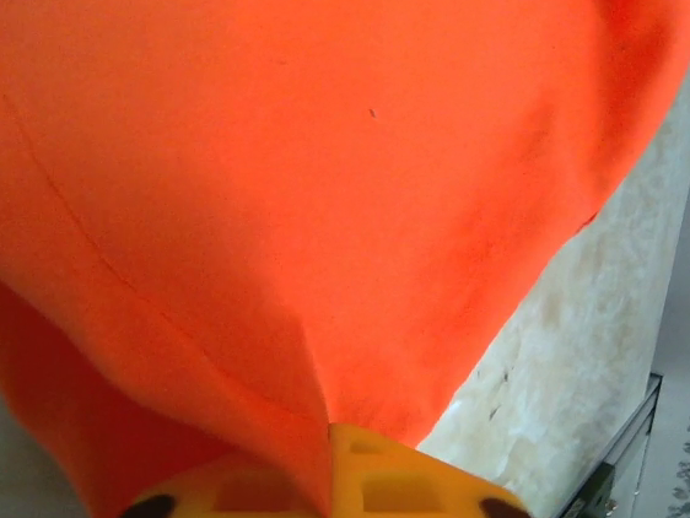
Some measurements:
how far between point <305, 189> and point <96, 55>
[millimeters]
Answer: 48
Between point <96, 55> and the shorts at pixel <307, 181>, how much farther out is the latter, in millimeters?
Answer: 36
Along the viewing direction, how far away is point <663, 55>, in millimeters?
Answer: 206
Please tell me the depth of point <305, 189> as seen from the camera. [millimeters]
Answer: 106
Can you measure the shorts at pixel <307, 181> to point <79, 497>, in millimeters?
Answer: 74
Please give distance of point <564, 14> from point <199, 212>. [millimeters]
Answer: 154
Which of these is closer to the viewer: point <199, 212> or point <167, 486>?
Answer: point <167, 486>
